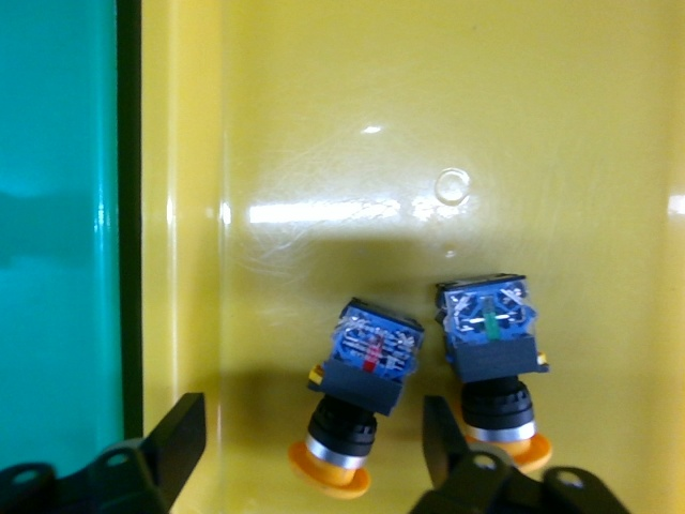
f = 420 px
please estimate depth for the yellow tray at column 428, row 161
Roughly 19.0cm from the viewpoint.
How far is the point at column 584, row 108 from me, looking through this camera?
Around 18.6cm.
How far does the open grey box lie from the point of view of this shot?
This image doesn't seem to have an open grey box in it.
